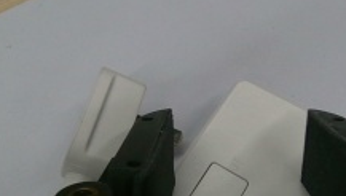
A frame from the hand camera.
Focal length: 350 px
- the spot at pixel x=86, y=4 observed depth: 185 millimeters
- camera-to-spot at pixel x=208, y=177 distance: 107 millimeters
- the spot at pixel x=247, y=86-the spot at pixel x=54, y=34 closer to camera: the spot at pixel x=247, y=86
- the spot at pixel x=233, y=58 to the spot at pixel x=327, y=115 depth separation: 71 millimeters
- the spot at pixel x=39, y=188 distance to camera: 137 millimeters
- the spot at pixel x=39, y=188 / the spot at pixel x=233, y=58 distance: 98 millimeters
